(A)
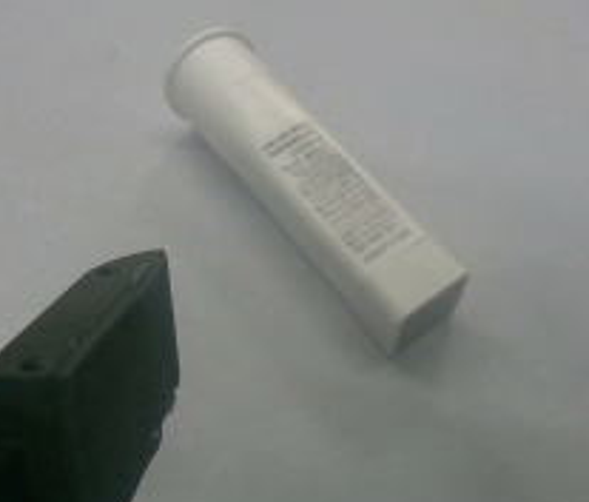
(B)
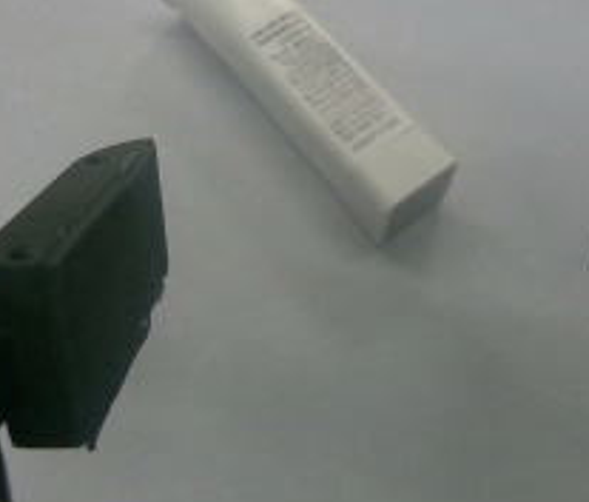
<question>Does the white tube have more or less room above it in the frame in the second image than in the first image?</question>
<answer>less</answer>
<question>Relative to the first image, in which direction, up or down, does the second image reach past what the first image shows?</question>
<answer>down</answer>
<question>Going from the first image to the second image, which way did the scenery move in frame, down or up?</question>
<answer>up</answer>
